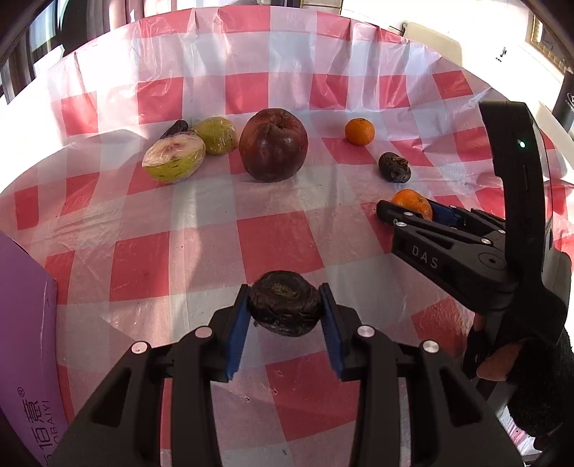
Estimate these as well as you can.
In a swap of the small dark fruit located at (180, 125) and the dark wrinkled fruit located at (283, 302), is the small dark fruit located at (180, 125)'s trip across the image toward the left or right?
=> Right
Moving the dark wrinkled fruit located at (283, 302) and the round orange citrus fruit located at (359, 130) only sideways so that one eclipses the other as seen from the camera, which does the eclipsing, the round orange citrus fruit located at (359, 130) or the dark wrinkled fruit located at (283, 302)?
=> The dark wrinkled fruit
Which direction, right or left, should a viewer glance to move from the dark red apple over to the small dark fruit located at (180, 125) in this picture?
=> Left
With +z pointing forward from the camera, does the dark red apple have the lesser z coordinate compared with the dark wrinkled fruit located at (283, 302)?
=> No
